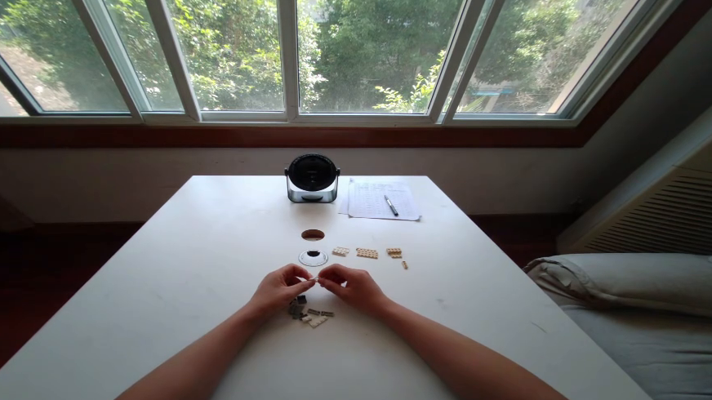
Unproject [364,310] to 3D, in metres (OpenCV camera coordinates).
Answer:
(0.015, 0.244, 0.400)

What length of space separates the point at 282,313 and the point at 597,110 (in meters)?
2.05

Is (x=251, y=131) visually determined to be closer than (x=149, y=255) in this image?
No

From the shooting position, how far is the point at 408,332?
1.191 feet

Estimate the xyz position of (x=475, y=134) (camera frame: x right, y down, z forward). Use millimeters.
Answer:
(641, -463, 1641)

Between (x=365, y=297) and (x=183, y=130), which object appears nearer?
(x=365, y=297)

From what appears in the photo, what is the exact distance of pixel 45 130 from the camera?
1111 millimetres

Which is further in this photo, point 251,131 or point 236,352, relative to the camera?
point 251,131

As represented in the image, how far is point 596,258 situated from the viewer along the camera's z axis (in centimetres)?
102.4

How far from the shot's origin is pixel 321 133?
1488 mm

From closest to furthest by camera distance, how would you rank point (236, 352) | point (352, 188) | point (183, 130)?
point (236, 352) < point (352, 188) < point (183, 130)

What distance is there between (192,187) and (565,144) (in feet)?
6.86

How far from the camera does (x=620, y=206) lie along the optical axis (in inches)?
67.84

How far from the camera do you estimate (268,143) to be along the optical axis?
150.9 cm

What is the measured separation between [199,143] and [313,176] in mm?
1032

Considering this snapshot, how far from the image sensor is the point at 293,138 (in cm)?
148.5

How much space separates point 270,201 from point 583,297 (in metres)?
1.21

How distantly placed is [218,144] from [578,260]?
5.885ft

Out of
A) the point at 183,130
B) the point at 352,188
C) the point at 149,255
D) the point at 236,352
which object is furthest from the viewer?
the point at 183,130

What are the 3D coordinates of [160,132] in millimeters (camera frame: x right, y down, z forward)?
(-1007, -461, 1265)

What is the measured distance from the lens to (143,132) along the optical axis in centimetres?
124.3

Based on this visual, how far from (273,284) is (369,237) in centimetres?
31.8

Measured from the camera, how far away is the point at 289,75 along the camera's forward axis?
119.5cm
